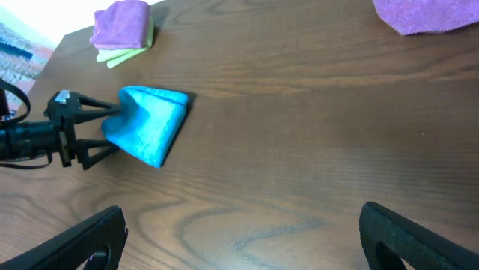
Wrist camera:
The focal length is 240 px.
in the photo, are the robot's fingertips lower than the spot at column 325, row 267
No.
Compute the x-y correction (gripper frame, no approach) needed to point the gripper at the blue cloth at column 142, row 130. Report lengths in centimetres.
To line the gripper up with the blue cloth at column 142, row 130 in its own frame, it should move 17 centimetres left and 10 centimetres down.
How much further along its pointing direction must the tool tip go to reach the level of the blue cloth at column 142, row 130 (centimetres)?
I'd say 33 centimetres.
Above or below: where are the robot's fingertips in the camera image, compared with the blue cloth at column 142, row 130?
In the camera image, the robot's fingertips are below the blue cloth at column 142, row 130.
